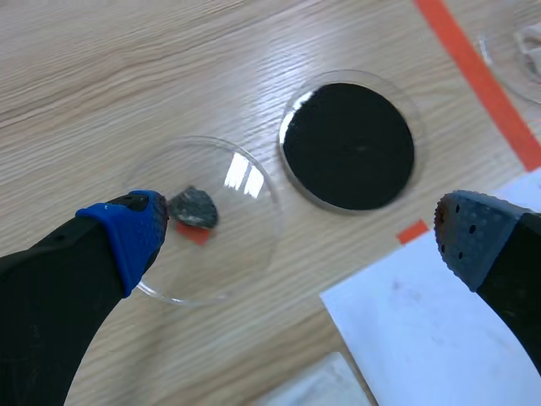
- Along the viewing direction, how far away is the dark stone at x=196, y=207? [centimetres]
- 17.6 cm
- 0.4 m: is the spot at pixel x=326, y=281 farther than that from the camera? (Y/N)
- N
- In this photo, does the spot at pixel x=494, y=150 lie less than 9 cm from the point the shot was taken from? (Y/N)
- N
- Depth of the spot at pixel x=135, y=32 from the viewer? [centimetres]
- 21.2 cm
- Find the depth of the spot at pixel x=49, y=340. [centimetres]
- 6.6 cm
